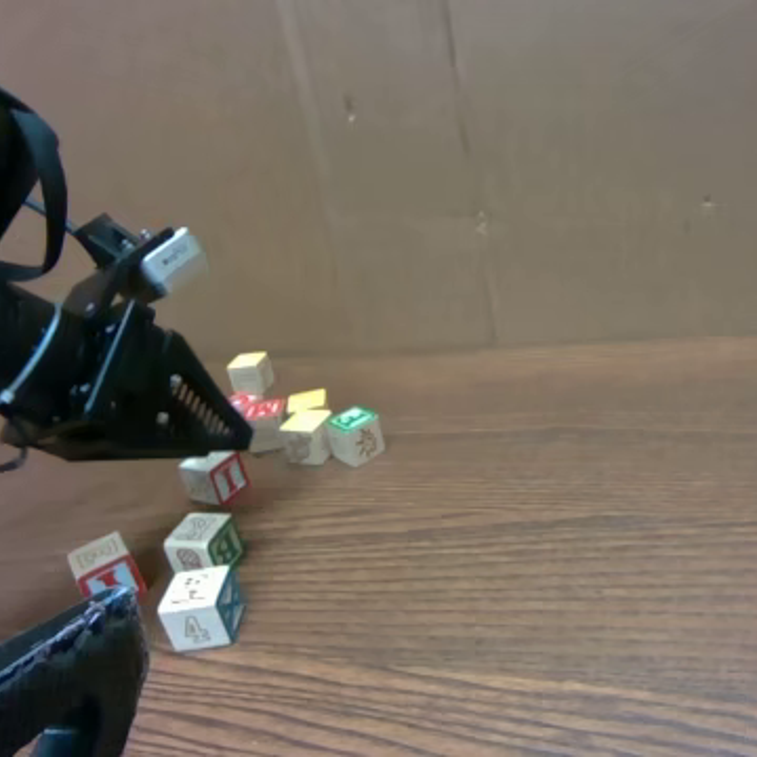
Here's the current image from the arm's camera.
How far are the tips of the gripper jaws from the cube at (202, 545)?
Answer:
About 13.3 inches
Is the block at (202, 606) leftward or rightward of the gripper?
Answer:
Left
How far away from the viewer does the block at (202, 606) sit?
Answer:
About 13.5 inches
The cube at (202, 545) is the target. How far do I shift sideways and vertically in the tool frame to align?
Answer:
Left: 6.1 inches, down: 7.0 inches
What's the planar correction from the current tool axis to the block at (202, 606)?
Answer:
Left: 5.3 inches, down: 7.0 inches
